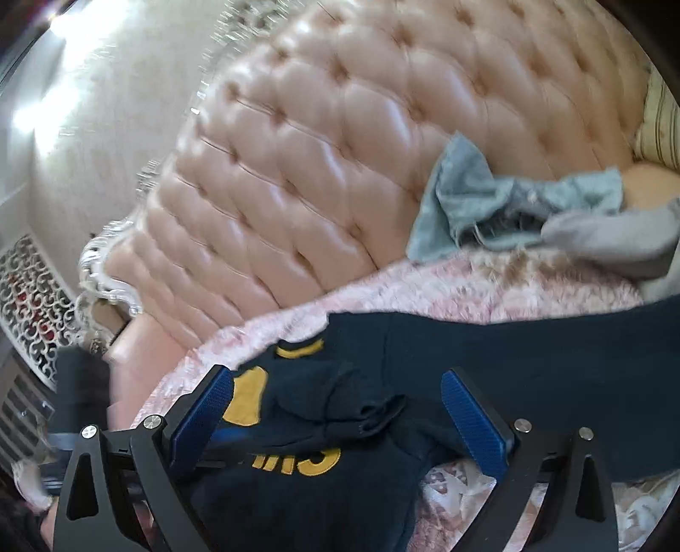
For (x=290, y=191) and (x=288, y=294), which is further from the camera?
(x=288, y=294)

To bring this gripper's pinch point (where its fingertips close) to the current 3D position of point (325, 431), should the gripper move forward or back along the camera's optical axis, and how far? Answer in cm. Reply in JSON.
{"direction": "forward", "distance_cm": 5.8}

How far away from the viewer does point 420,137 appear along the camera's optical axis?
35.5cm

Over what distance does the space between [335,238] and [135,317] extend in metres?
0.886

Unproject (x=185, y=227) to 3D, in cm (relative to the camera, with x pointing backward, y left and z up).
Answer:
(-59.6, 40.1, 17.1)

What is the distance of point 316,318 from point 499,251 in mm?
318

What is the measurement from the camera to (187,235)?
0.606 m

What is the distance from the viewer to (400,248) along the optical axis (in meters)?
0.470

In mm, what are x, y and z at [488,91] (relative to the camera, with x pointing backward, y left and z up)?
(-277, -247, 326)

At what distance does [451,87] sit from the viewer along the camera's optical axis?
11.58 inches

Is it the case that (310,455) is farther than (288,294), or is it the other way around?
(288,294)

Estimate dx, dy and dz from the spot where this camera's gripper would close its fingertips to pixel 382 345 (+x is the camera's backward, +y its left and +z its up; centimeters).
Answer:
(-13.3, -4.5, -1.9)

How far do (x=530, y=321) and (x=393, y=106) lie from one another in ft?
1.217

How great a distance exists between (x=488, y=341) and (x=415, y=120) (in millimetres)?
353

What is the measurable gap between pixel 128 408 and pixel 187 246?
23.06 inches

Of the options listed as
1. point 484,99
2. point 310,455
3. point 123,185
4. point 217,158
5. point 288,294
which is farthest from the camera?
point 123,185

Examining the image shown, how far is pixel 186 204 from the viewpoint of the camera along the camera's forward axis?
556 mm

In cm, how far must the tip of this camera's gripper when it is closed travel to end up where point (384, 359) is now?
12.9

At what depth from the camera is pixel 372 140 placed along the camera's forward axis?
1.241 feet

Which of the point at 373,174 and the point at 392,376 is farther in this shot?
the point at 373,174

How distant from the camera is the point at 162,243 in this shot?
0.654m

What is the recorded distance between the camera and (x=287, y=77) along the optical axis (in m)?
0.357

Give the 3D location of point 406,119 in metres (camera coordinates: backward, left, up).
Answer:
(-0.346, -0.113, 0.280)

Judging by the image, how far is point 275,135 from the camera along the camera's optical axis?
41.1 cm

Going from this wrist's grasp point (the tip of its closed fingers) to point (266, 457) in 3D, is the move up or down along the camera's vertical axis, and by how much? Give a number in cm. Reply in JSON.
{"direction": "down", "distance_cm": 11.2}

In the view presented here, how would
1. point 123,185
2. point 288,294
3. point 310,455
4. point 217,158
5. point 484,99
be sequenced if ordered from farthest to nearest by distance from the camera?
point 123,185, point 288,294, point 217,158, point 484,99, point 310,455

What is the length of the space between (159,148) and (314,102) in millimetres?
721
